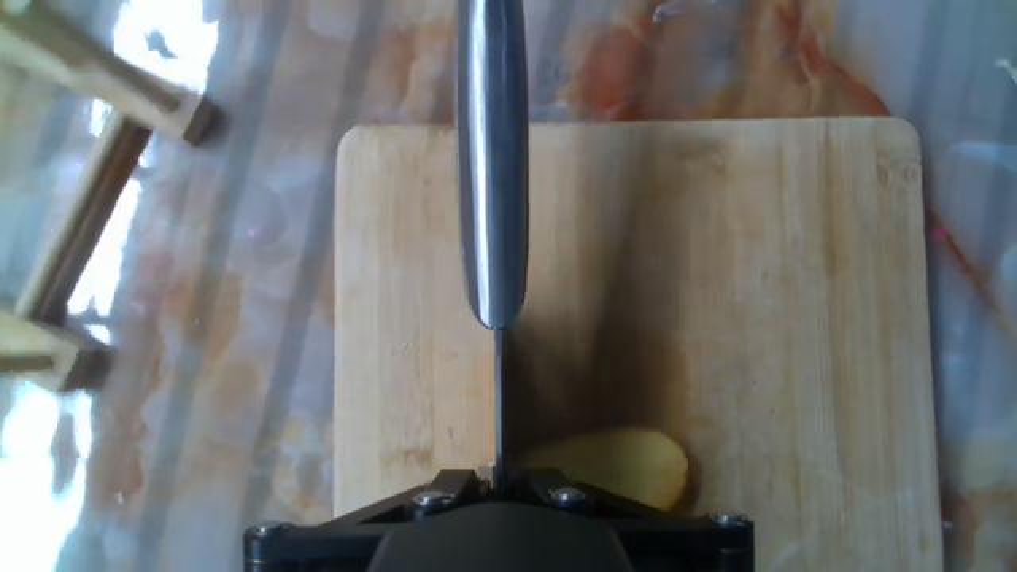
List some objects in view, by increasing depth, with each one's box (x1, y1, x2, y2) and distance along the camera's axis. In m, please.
- yellow potato piece: [521, 429, 688, 510]; 0.275 m
- wooden cutting board: [335, 119, 942, 572]; 0.282 m

